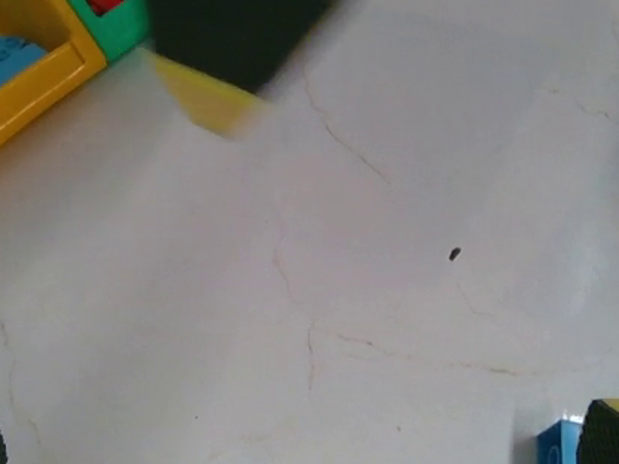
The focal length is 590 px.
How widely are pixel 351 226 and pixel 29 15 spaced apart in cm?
28.5

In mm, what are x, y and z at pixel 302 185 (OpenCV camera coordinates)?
(-5, -33, 404)

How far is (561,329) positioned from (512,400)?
0.058 metres

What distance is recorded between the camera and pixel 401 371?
1.103ft

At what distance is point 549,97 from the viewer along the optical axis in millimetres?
469

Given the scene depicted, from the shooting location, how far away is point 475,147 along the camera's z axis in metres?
0.435

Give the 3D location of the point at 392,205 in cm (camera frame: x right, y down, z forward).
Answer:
(5.5, -1.8, 40.0)

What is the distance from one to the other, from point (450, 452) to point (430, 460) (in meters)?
0.011

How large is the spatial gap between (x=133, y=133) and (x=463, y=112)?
0.250 m

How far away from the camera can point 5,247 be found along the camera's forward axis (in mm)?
359

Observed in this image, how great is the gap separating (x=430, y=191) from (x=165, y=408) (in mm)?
224

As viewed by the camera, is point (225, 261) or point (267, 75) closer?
point (267, 75)

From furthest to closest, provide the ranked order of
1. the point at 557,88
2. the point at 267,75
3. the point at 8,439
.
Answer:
the point at 557,88, the point at 8,439, the point at 267,75

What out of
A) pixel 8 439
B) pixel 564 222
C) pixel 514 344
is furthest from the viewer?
pixel 564 222

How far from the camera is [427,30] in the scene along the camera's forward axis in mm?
506

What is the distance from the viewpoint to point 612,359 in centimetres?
35.0

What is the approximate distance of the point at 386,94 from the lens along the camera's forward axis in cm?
45.9

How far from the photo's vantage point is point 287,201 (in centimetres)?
39.5

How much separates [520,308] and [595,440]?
0.284 meters

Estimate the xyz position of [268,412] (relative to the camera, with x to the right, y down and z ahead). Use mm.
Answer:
(-22, 97, 317)

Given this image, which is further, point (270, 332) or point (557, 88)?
point (557, 88)

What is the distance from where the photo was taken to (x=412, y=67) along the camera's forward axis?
1.568 feet

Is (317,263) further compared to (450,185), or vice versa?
(450,185)
